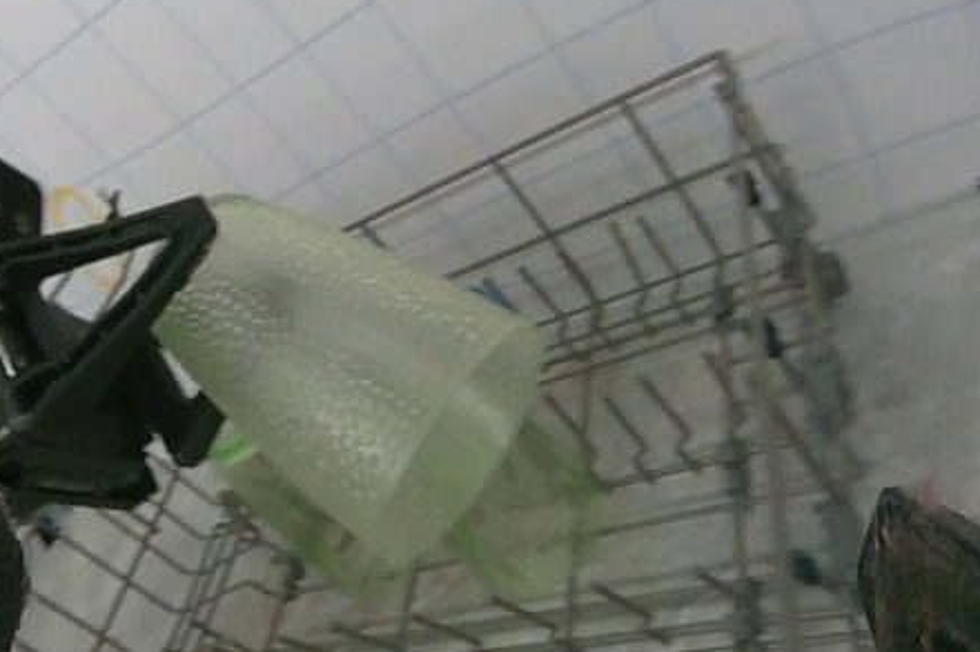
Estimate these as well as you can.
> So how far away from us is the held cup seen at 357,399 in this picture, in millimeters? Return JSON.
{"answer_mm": 232}
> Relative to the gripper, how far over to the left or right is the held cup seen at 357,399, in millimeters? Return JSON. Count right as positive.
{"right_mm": -20}
